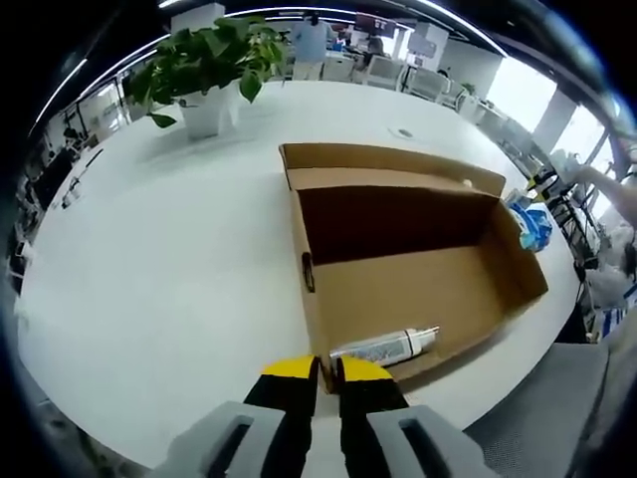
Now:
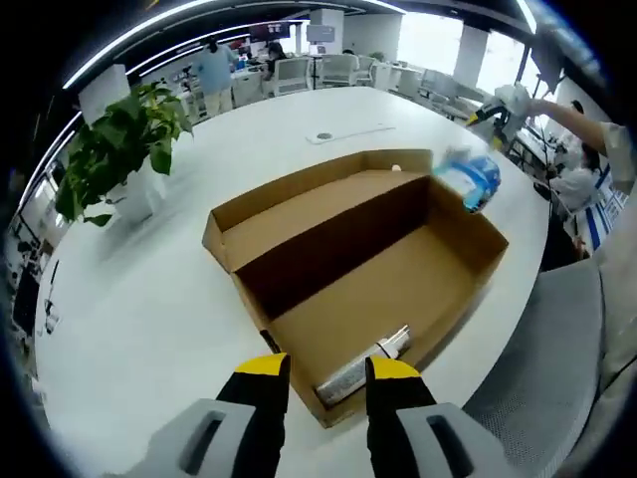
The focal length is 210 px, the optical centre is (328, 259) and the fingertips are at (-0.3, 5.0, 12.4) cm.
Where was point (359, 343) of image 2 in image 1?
[388, 323]
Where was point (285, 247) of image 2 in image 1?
[351, 195]
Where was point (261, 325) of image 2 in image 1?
[305, 247]
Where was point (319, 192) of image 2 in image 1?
[394, 173]
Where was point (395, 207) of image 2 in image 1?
[459, 212]
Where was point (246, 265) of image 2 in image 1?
[311, 189]
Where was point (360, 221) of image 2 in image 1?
[424, 210]
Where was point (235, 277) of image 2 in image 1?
[296, 196]
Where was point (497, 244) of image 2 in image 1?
[537, 287]
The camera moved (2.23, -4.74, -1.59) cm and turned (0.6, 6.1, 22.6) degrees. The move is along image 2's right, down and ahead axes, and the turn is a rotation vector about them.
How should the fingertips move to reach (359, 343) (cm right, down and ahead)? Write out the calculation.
In image 1: (388, 323)
Lens distortion: too large to triangulate
Estimated depth ≈ 22.6 cm
Right of the camera ≈ 3.6 cm
Down from the camera ≈ 9.6 cm
Offset = (right, down, depth) − fingertips = (3.6, 9.6, 22.6) − (-0.3, 5.0, 12.4) = (3.9, 4.6, 10.2) cm
Between the fingers? no
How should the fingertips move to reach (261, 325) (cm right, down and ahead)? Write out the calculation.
In image 1: (305, 247)
Lens distortion: small
Corrected for the turn = (305, 247) rotated by (-0.6, -6.1, -22.6) degrees = (280, 263)
Disparity in y = 263 − 325 = -62 px
Pixels from centre = 263 − 259 = 4 px
Depth = (focal length × move down − pixels from centre × move ahead) ÷ disparity = (210 × (-4.74) − 4 × (-1.59)) ÷ (-62) = (-995.4 − (-6.36)) ÷ (-62) = -989.04 ÷ (-62) = 16.0 cm
Right of the camera ≈ -5.5 cm
Down from the camera ≈ 5.4 cm
Offset = (right, down, depth) − fingertips = (-5.5, 5.4, 16.0) − (-0.3, 5.0, 12.4) = (-5.2, 0.4, 3.6) cm
Between the fingers? no
